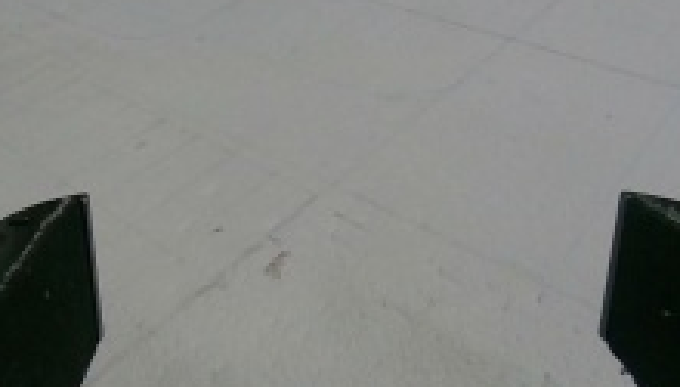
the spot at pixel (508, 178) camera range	22.6 cm
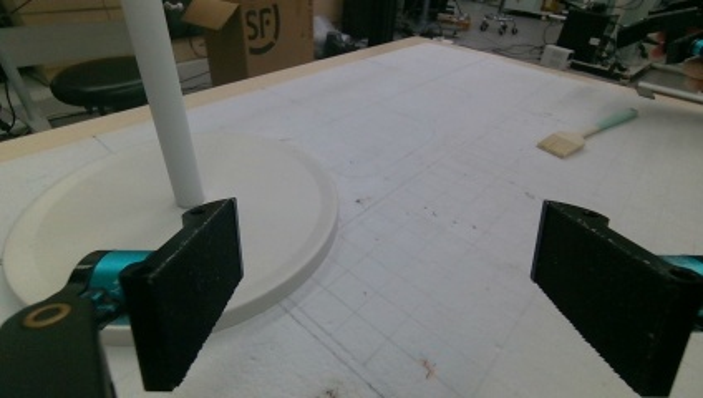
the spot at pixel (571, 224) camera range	8.5 cm
